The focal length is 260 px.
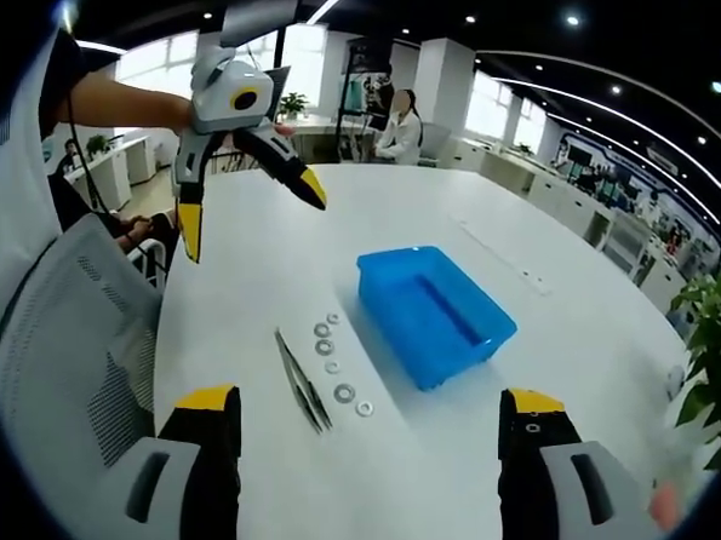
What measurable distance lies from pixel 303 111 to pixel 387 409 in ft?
12.353

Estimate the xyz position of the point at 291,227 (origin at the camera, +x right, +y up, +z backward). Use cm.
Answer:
(-12.5, 7.8, -44.8)

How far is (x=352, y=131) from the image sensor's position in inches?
84.62

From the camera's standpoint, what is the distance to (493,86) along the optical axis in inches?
151.89

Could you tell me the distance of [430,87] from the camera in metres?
3.324

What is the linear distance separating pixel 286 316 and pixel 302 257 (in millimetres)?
119

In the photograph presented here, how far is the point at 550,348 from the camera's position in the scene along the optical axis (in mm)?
275

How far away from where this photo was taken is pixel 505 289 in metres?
0.373

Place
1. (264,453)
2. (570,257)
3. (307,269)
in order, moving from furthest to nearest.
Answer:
1. (570,257)
2. (307,269)
3. (264,453)

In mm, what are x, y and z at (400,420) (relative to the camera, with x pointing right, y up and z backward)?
(34, -134, -197)

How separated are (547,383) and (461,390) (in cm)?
12.6

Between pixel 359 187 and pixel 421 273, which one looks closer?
pixel 421 273

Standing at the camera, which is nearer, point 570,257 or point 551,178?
point 570,257

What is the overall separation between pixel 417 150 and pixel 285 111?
1.746 meters

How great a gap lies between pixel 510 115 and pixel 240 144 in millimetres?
6416

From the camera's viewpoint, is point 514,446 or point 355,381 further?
point 355,381

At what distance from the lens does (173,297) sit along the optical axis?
0.273 metres

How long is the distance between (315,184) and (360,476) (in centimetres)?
28.4

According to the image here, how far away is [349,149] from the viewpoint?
2.330 metres

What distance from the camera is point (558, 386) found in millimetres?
224

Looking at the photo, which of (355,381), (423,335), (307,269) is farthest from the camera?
(307,269)

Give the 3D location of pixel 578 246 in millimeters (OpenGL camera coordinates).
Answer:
(718, 85, -619)

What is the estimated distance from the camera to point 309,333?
10.50 inches
